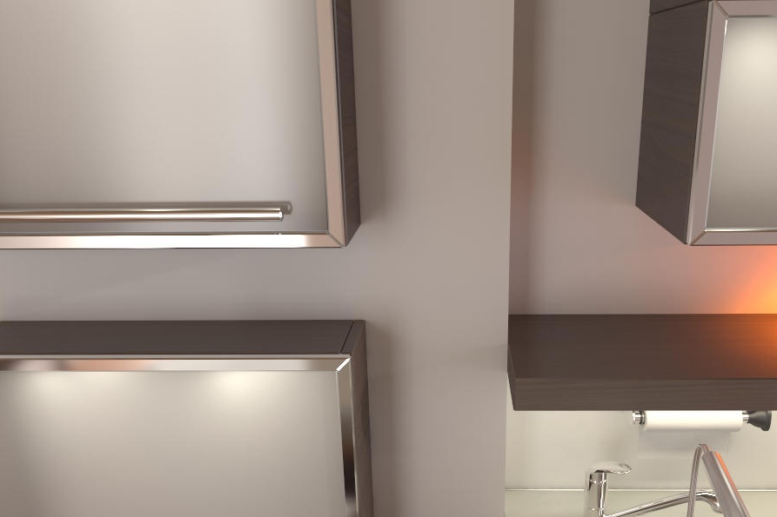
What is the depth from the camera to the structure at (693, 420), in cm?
137.1
